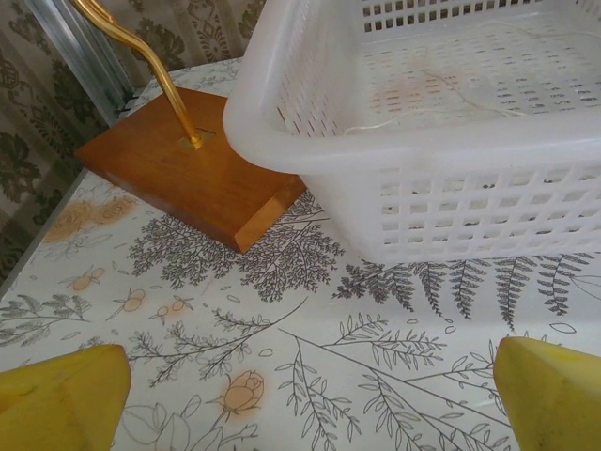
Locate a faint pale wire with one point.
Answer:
(465, 99)

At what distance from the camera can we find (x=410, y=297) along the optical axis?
0.593 ft

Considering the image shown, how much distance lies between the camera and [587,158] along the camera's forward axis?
0.086 meters

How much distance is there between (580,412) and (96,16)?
269mm

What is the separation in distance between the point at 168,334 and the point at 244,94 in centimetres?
13.3

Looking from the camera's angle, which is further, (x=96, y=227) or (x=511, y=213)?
(x=96, y=227)

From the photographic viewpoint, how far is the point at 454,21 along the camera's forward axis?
0.353 meters

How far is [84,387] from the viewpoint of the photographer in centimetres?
7.8

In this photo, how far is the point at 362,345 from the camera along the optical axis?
17.0 centimetres

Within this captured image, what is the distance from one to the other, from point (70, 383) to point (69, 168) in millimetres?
410

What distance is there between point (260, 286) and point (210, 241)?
0.053 meters

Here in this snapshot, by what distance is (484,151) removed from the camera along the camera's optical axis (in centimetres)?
9.0

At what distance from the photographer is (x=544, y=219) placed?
0.139m

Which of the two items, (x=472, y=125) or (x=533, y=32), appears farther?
(x=533, y=32)

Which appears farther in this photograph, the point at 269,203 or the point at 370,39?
the point at 370,39

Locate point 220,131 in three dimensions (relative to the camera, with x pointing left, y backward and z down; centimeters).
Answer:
(6.6, -28.9, -7.5)

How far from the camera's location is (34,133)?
371mm

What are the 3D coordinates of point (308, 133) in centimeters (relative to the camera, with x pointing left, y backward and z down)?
(-0.2, -17.8, -4.5)
